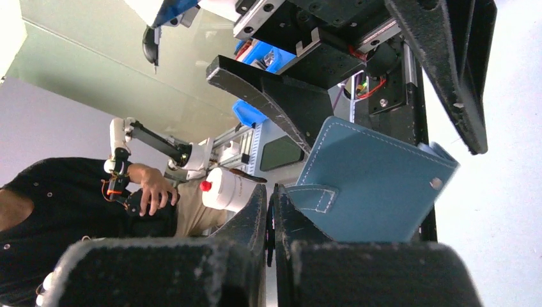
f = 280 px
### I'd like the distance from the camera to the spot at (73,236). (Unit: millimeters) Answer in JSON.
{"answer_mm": 878}

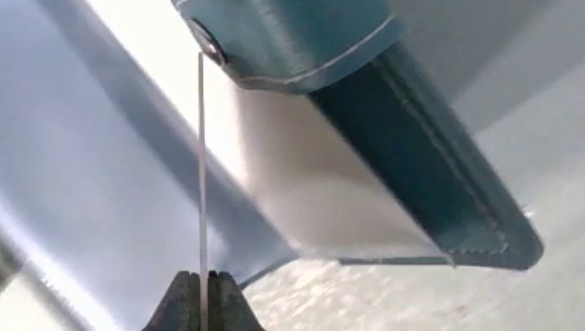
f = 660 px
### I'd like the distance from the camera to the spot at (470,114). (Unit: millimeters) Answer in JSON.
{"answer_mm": 135}

